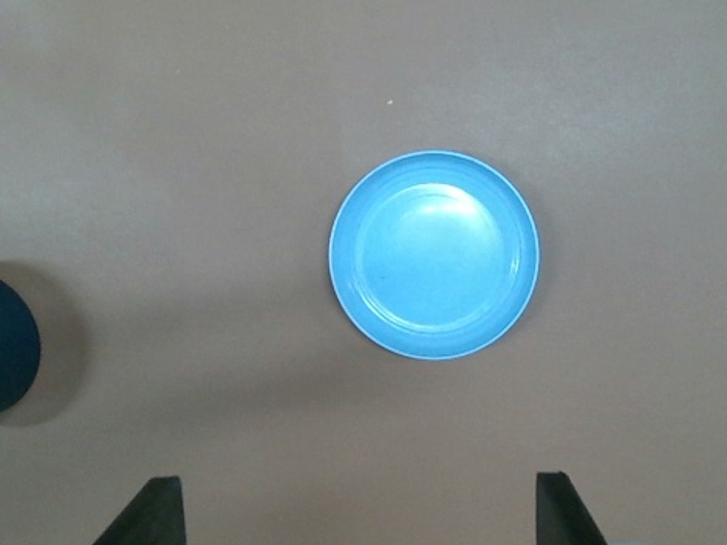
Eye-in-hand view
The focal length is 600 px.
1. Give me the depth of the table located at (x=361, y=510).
Approximately 24.5 inches.
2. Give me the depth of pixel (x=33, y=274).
Approximately 25.0 inches.
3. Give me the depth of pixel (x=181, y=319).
Approximately 24.5 inches.
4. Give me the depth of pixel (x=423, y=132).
Approximately 22.3 inches.
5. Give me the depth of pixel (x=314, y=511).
Approximately 24.7 inches.
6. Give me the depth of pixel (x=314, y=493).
Approximately 24.6 inches.
